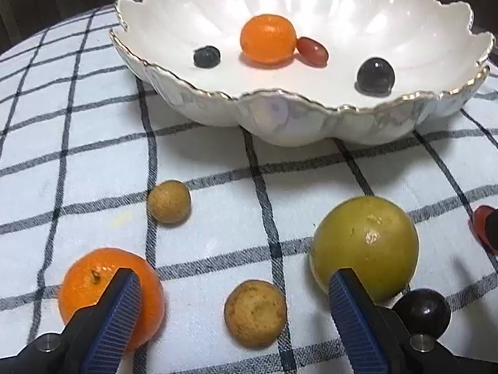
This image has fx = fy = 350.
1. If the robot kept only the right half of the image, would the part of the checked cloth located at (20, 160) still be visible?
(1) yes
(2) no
2
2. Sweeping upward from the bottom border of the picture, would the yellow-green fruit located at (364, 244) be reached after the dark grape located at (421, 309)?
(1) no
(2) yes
2
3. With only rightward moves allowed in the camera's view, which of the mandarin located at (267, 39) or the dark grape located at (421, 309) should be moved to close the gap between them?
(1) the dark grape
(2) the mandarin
2
